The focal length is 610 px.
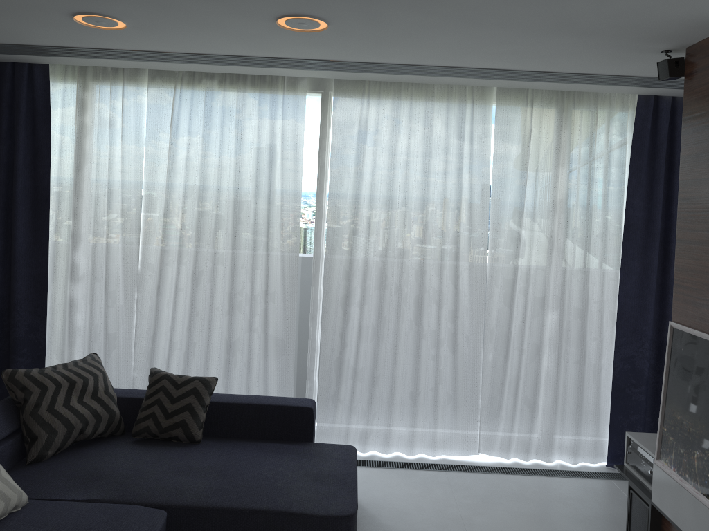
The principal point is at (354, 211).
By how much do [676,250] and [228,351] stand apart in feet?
9.30

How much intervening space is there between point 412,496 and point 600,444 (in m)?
1.50

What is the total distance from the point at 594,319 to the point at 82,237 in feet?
11.8

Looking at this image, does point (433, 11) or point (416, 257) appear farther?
point (416, 257)

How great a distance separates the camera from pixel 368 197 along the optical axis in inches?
165

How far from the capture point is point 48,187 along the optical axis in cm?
417

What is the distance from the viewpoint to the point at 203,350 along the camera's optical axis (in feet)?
14.0

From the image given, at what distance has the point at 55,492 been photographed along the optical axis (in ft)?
9.18

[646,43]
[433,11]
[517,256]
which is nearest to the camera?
[433,11]

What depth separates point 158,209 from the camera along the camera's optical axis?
427 centimetres

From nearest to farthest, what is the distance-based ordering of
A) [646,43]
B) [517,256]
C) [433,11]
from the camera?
[433,11] < [646,43] < [517,256]

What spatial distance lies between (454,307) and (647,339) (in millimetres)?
1326

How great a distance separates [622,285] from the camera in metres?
4.18

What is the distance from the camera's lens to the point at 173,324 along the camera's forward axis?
13.9 feet

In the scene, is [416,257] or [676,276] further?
[416,257]

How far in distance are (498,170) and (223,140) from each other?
74.8 inches

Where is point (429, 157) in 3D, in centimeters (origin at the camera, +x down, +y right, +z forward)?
(-37, 51, 415)

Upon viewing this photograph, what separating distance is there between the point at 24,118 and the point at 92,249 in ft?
3.27

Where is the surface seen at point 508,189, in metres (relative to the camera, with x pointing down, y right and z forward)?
(-0.15, 1.06, 4.22)

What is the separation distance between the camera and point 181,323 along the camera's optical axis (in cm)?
428

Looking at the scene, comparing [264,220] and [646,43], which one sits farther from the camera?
[264,220]

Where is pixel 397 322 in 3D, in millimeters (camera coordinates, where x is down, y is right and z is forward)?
(763, 296, 4179)

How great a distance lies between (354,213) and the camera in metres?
4.13
